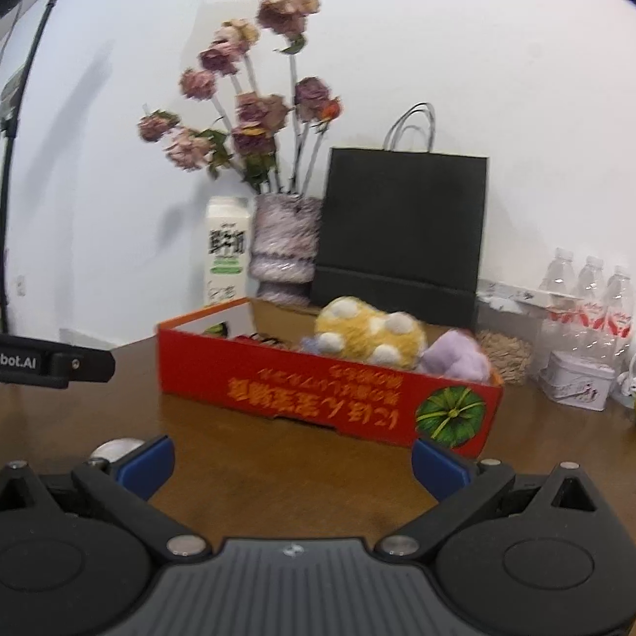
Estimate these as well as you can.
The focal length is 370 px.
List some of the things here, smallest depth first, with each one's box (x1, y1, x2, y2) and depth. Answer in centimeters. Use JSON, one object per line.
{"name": "white round object", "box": [90, 438, 144, 463], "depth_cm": 22.7}
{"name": "purple plush toy", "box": [419, 330, 491, 382], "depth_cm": 28.6}
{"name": "white round object", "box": [367, 344, 401, 366], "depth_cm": 29.6}
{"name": "white round object", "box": [386, 312, 414, 335], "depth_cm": 29.6}
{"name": "yellow plush toy", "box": [315, 297, 427, 369], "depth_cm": 31.1}
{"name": "white round object", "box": [329, 298, 359, 319], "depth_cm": 31.6}
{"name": "white round object", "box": [316, 332, 345, 354], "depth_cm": 31.8}
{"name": "red cardboard box", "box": [157, 298, 503, 457], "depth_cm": 33.5}
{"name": "dried pink flower", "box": [199, 42, 242, 76], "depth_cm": 38.7}
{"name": "dried pink flower", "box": [295, 77, 330, 122], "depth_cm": 41.9}
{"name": "clear plastic bottle", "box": [568, 256, 606, 360], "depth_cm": 45.1}
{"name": "clear plastic bottle", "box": [530, 248, 576, 376], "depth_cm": 47.0}
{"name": "dried pink flower", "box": [166, 129, 213, 171], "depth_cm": 48.1}
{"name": "dried pink flower", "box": [180, 68, 217, 101], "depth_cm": 48.2}
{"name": "black paper bag", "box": [311, 148, 487, 329], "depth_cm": 49.3}
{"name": "dried pink flower", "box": [138, 111, 180, 143], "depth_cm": 53.9}
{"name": "white milk carton", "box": [204, 196, 251, 306], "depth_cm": 56.0}
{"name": "flower vase", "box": [249, 194, 321, 306], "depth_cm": 56.4}

